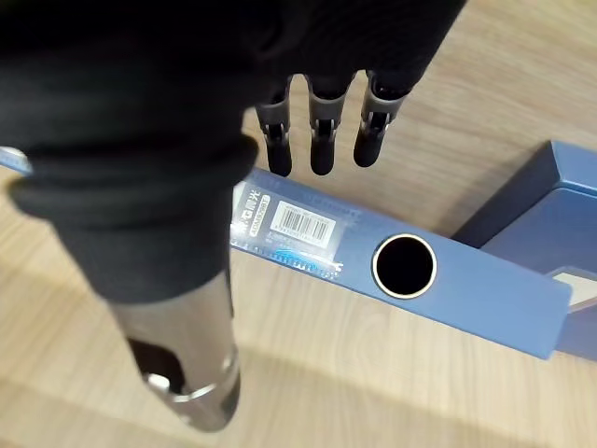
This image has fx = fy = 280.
Compute the depth of the surface at [349, 345] in camera coordinates. Answer: I'd say 32.8 cm.
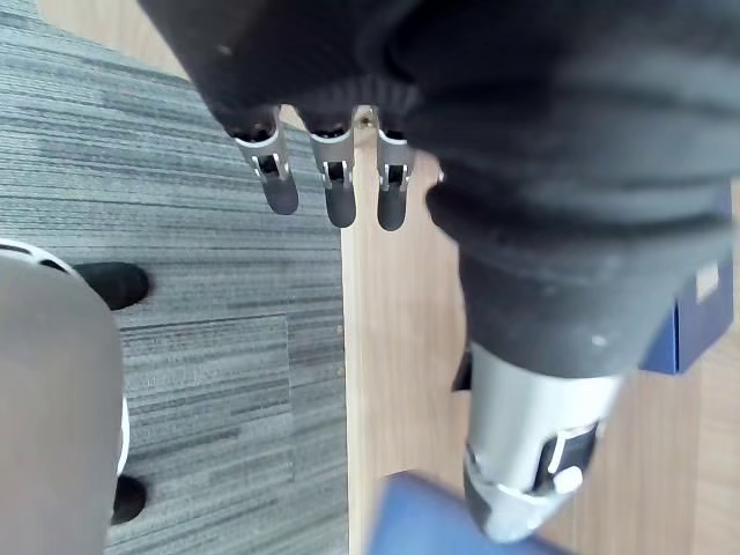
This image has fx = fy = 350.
Compute the depth of the surface at [356, 394] in camera coordinates. Answer: I'd say 70.3 cm.
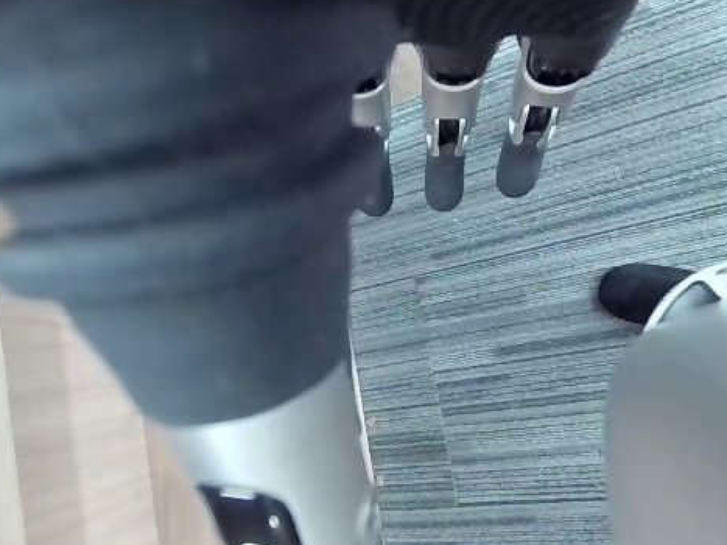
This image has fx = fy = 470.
Compute the depth of the grey carpet at [653, 151] in camera coordinates. Answer: I'd say 54.1 cm.
